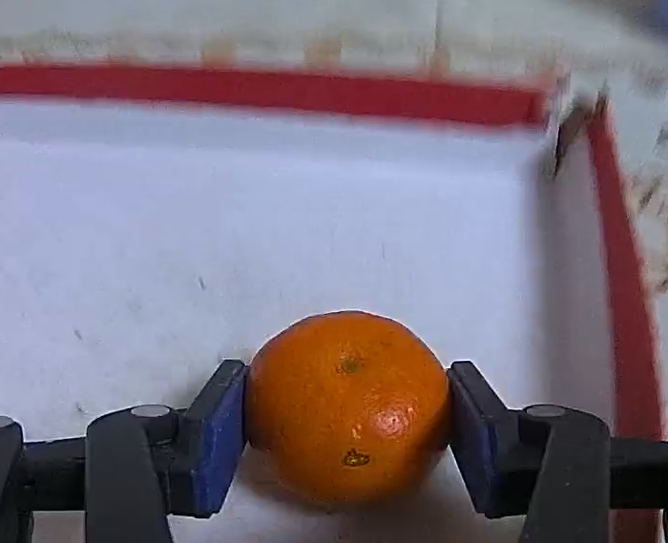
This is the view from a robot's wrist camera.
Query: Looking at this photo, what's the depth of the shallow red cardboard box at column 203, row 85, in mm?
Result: The camera is 250 mm from the shallow red cardboard box at column 203, row 85.
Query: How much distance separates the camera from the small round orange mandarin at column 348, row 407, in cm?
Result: The small round orange mandarin at column 348, row 407 sits about 12.8 cm away.
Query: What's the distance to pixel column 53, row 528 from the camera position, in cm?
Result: Maybe 14.0 cm.
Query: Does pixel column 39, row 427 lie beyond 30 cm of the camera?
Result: no
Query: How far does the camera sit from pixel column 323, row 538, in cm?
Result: The camera is 15.4 cm from pixel column 323, row 538.
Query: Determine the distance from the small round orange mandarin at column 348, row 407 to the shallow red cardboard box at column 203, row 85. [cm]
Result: Approximately 16.1 cm.
